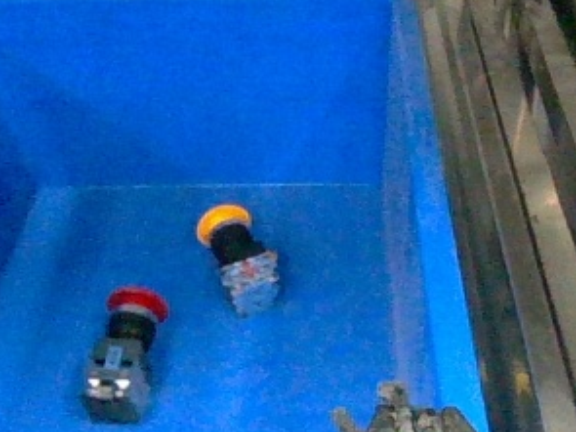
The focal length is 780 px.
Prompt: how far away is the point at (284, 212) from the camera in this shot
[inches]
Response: Estimated at 25.0in.

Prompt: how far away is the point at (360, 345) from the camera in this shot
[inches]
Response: Estimated at 20.6in.

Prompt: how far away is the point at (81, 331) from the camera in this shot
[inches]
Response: Estimated at 21.5in.

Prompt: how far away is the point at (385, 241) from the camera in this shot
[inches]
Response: Estimated at 23.2in.

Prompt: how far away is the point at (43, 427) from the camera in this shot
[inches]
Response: Estimated at 19.2in.

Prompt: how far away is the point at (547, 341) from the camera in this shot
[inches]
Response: Estimated at 18.6in.

